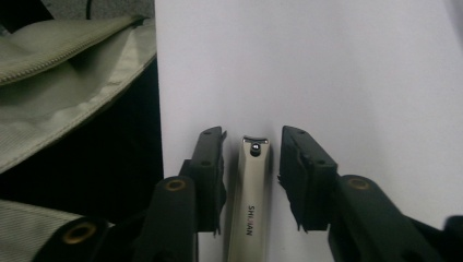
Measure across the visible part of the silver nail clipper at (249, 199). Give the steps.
True size: about 1.2 cm
Endpoints: (234, 199), (267, 200)
Size in pixels = sqrt((267 - 234)^2 + (200 - 199)^2) = 33 px
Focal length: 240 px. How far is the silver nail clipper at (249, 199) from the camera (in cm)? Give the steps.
Distance = focal length * true size / size in pixels = 240 * 1.2 / 33 = 8.7 cm
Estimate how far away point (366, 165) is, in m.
0.110
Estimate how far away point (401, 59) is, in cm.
12.1
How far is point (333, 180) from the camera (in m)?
0.069
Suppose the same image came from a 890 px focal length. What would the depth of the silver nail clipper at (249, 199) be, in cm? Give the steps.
Distance = focal length * true size / size in pixels = 890 * 1.2 / 33 = 32.4 cm
